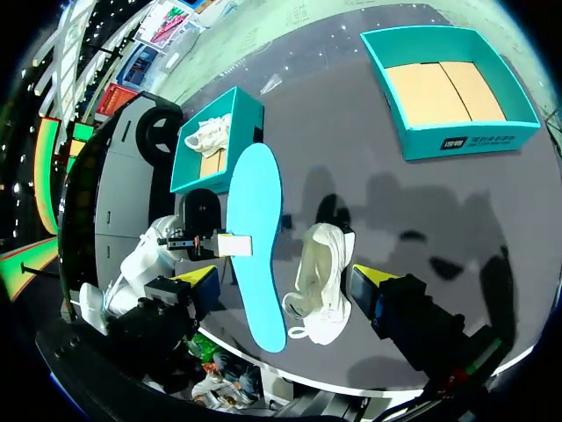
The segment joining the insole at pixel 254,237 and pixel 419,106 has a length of 0.463 m.
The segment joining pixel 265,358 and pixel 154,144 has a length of 2.820 m.
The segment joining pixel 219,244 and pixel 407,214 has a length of 0.357 m.
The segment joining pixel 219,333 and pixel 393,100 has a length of 0.929 m.
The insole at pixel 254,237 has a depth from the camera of 0.201 m.
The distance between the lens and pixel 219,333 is 0.604 m.
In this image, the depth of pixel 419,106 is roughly 0.315 m.
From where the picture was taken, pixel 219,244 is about 0.202 m away.
